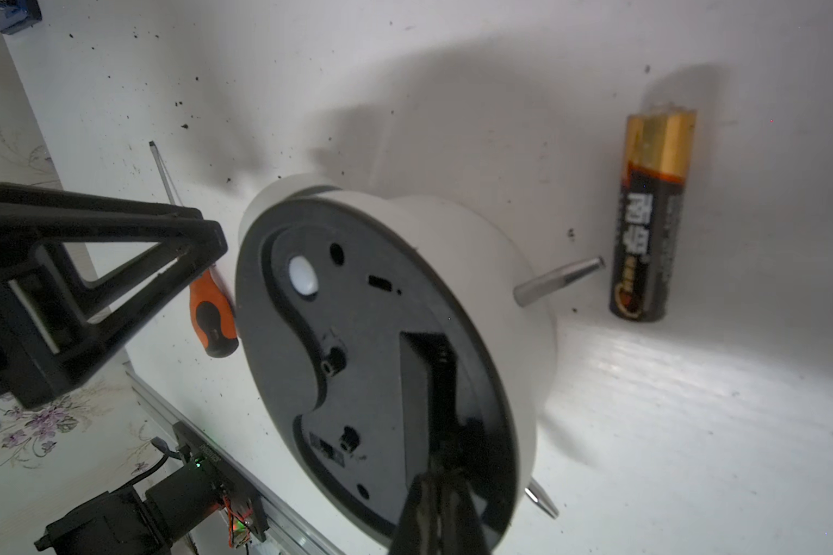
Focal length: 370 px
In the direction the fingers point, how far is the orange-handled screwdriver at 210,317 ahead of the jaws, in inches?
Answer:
approx. 6.4 in
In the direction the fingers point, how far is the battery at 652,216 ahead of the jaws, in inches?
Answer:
approx. 0.9 in
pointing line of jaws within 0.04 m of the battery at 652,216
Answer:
nope
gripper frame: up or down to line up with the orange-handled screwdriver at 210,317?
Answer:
down
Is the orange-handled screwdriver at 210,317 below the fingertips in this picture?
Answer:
nope
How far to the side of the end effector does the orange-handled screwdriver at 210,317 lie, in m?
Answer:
left: 0.161 m
